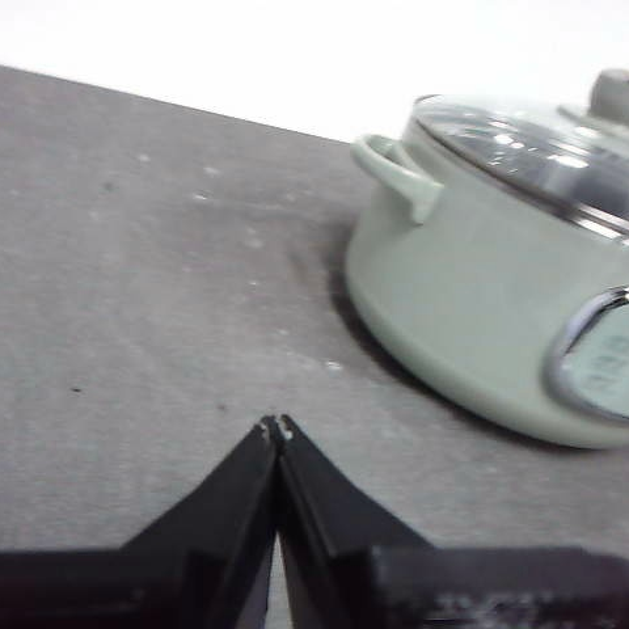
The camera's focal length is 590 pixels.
Relative to my gripper, is the pot at x=502, y=302 on the left or the right?
That's right.
How far ahead of the fingertips, in the direction they point, is the pot at x=502, y=302 in inches?
7.2 in or so.
